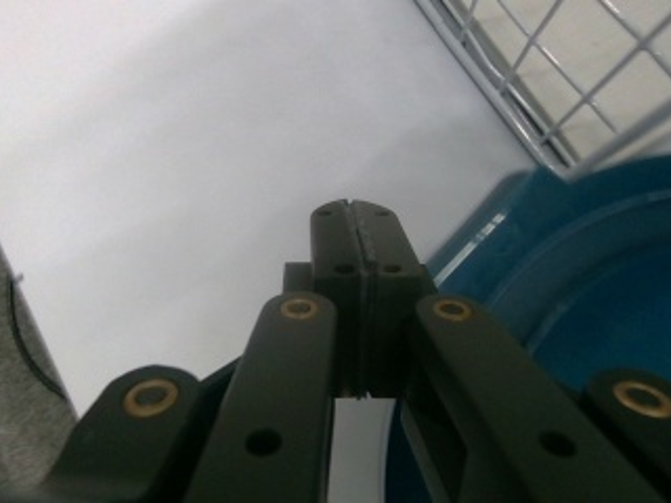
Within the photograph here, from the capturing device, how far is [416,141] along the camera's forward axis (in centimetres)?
17.5

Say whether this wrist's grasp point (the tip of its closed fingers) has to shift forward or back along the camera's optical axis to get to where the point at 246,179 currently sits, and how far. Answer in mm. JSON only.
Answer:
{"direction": "forward", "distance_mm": 63}

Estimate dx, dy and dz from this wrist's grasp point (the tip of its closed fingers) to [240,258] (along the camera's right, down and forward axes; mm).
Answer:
(-35, 7, 57)

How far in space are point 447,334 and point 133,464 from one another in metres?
0.047

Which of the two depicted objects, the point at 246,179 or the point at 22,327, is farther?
the point at 22,327

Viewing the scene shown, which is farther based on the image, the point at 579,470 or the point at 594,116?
the point at 594,116

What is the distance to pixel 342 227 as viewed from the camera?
104mm

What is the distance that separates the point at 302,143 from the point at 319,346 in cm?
12.0

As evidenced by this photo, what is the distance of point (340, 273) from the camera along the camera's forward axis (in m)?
0.088

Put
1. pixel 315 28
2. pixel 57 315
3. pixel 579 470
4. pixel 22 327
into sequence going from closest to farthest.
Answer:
pixel 579 470, pixel 57 315, pixel 315 28, pixel 22 327

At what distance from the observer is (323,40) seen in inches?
7.15

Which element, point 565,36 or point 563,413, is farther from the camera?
point 565,36

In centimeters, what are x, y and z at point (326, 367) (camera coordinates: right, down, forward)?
(-0.1, 1.6, 6.4)

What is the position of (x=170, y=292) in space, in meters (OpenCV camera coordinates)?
(-0.059, 0.015, 0.161)

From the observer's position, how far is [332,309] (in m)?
0.079

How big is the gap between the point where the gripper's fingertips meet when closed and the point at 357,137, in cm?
7.8

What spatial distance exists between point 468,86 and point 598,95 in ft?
0.148

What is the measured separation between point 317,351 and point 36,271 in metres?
0.142

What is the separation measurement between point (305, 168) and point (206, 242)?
4.6 cm

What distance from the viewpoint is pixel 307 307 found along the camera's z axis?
80 mm

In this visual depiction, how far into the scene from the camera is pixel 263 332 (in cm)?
7.2

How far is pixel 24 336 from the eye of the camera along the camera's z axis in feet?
2.557

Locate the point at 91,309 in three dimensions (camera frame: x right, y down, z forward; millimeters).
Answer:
(-88, 21, 160)

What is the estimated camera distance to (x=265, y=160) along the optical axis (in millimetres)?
173

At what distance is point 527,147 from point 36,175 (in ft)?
0.613

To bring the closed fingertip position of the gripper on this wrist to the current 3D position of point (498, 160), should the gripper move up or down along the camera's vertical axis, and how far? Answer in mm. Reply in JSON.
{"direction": "up", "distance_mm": 30}

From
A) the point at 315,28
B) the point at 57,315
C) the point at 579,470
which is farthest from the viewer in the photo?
the point at 315,28
